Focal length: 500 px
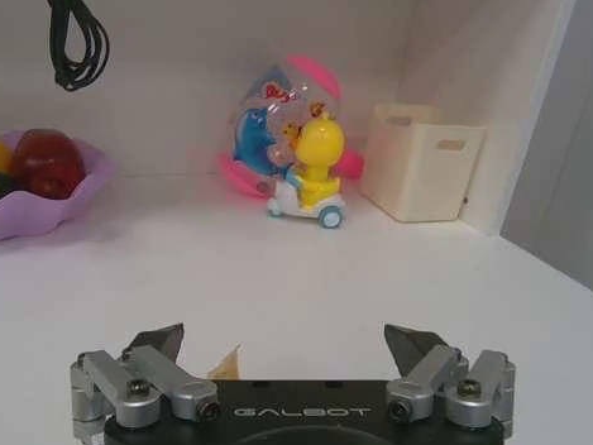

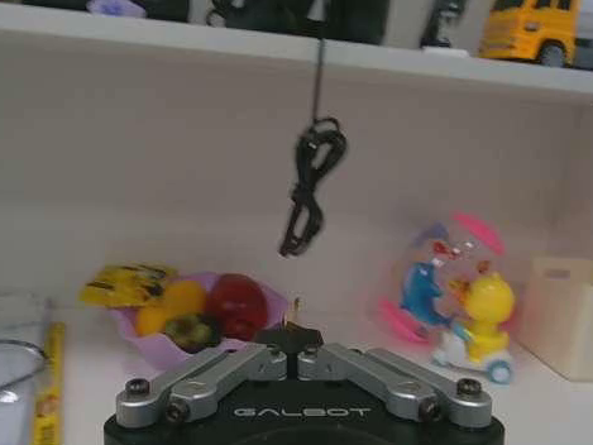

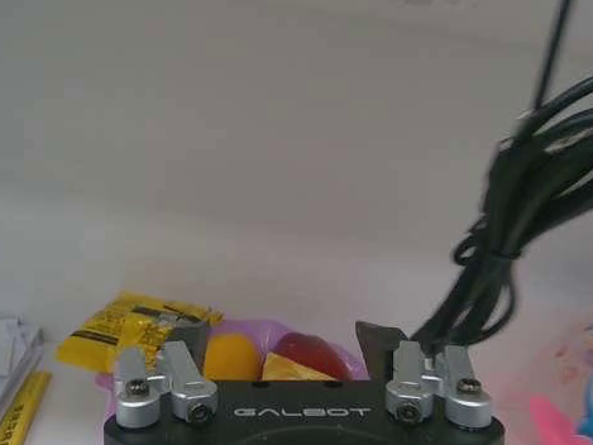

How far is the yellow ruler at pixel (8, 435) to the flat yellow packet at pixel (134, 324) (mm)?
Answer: roughly 110 millimetres
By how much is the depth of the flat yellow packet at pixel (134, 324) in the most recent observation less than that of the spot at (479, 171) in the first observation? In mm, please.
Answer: 247 millimetres
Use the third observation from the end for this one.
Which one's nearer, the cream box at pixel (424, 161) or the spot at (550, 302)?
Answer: the spot at (550, 302)
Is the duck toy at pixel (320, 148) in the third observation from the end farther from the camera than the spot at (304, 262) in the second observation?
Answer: no
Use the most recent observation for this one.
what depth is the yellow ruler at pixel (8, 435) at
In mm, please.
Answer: roughly 322 millimetres
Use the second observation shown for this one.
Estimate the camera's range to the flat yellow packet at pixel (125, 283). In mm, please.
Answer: roughly 557 millimetres
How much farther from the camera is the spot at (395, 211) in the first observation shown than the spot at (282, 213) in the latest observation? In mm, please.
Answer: 174 millimetres
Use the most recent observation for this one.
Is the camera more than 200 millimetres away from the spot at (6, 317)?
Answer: yes
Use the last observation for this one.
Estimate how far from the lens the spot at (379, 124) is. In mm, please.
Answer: roughly 419 millimetres
